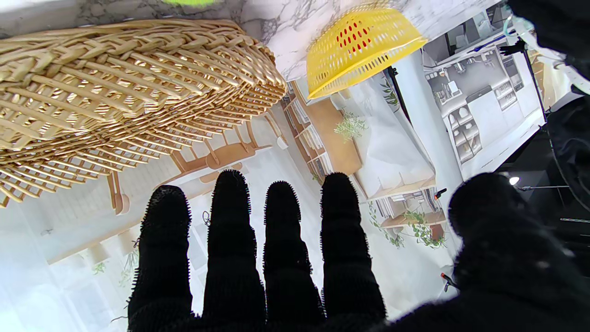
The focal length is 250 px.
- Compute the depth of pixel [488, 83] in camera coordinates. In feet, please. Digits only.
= 8.7
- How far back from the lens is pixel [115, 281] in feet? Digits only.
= 1.8
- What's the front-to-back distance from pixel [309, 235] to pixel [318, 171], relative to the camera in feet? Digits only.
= 0.6
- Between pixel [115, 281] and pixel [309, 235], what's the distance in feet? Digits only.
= 1.8
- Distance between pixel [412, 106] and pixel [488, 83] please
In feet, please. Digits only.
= 4.9
